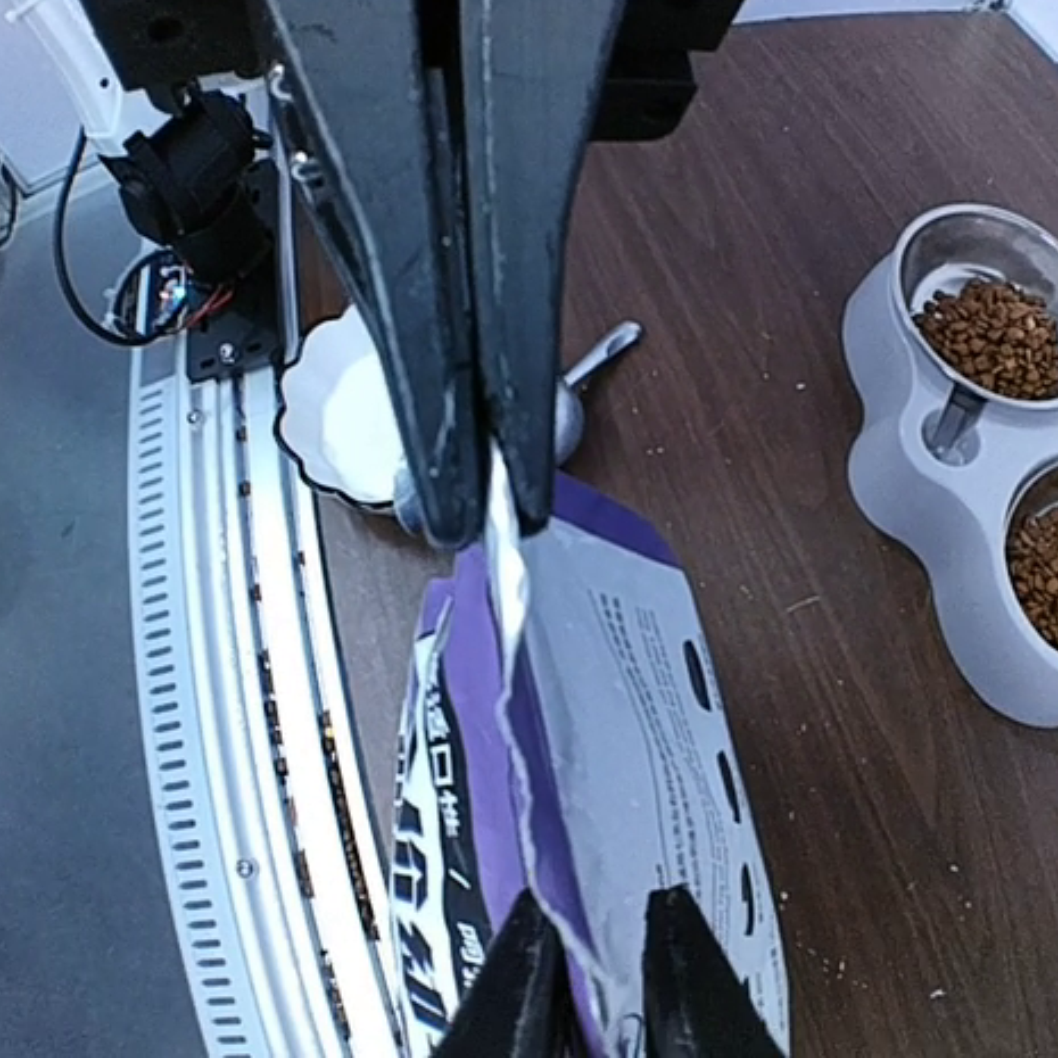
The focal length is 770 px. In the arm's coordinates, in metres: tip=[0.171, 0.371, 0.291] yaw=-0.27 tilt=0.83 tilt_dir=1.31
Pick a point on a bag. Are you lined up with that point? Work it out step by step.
Bag: at (583, 740)
Going straight down, the gripper lands at: (606, 920)
Error right in the picture ~ -0.003 m
Error up in the picture ~ 0.027 m
Picture right, in the arm's axes = (cos(yaw), sin(yaw)) = (cos(-0.27), sin(-0.27)) = (0.964, -0.267)
Picture up, in the arm's axes = (-sin(yaw), cos(yaw)) = (0.267, 0.964)
Move = error right * picture right + error up * picture up = -0.003 * (0.964, -0.267) + 0.027 * (0.267, 0.964) = (0.004, 0.027) m
Target = tip + move = (0.171, 0.371) + (0.004, 0.027) = (0.175, 0.398) m
Length of the move = sqrt(0.004**2 + 0.027**2) = 0.027 m
Lined up (within 0.02 m)? 0.027 >= 0.02, so no
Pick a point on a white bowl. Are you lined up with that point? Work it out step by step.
White bowl: at (344, 422)
Going straight down, the gripper lands at: (606, 920)
Error right in the picture ~ -0.151 m
Error up in the picture ~ 0.234 m
Picture right, in the arm's axes = (cos(yaw), sin(yaw)) = (cos(-0.27), sin(-0.27)) = (0.964, -0.267)
Picture up, in the arm's axes = (-sin(yaw), cos(yaw)) = (0.267, 0.964)
Move = error right * picture right + error up * picture up = -0.151 * (0.964, -0.267) + 0.234 * (0.267, 0.964) = (-0.083, 0.266) m
Target = tip + move = (0.171, 0.371) + (-0.083, 0.266) = (0.088, 0.637) m
Length of the move = sqrt((-0.083)**2 + 0.266**2) = 0.279 m
Lined up (within 0.02 m)? 0.279 >= 0.02, so no
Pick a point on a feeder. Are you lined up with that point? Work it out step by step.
Feeder: at (924, 535)
Going straight down, the gripper lands at: (606, 920)
Error right in the picture ~ 0.167 m
Error up in the picture ~ 0.152 m
Picture right, in the arm's axes = (cos(yaw), sin(yaw)) = (cos(-0.27), sin(-0.27)) = (0.964, -0.267)
Picture up, in the arm's axes = (-sin(yaw), cos(yaw)) = (0.267, 0.964)
Move = error right * picture right + error up * picture up = 0.167 * (0.964, -0.267) + 0.152 * (0.267, 0.964) = (0.202, 0.102) m
Target = tip + move = (0.171, 0.371) + (0.202, 0.102) = (0.373, 0.473) m
Length of the move = sqrt(0.202**2 + 0.102**2) = 0.226 m
Lined up (within 0.02 m)? 0.226 >= 0.02, so no
